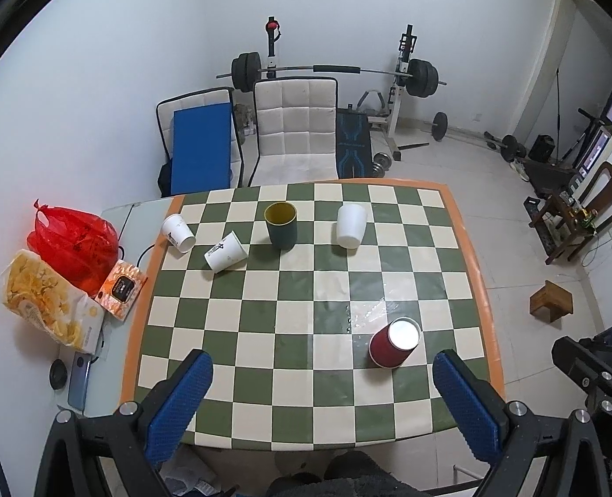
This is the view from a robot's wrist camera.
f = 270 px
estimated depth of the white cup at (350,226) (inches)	25.0
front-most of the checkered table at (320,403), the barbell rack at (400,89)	checkered table
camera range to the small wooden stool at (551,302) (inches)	44.6
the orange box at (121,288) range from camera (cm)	56.4
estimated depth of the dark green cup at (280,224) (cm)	58.7
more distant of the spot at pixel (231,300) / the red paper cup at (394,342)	spot at pixel (231,300)
